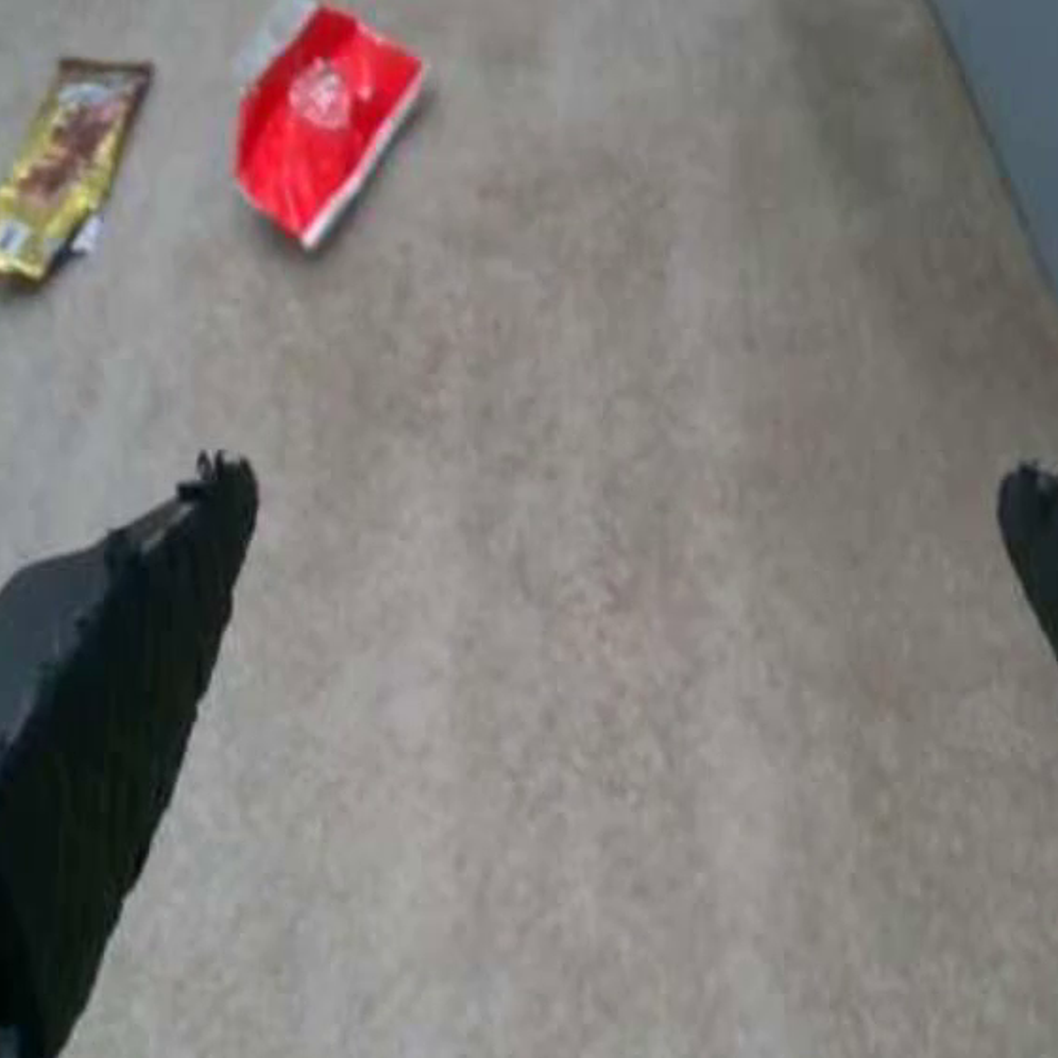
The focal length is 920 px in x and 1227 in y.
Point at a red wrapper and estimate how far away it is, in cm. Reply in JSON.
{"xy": [333, 85], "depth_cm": 62.6}
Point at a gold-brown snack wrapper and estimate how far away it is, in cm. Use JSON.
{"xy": [68, 157], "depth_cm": 65.6}
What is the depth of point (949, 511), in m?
0.462
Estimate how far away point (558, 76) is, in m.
0.680
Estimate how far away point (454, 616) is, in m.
0.455
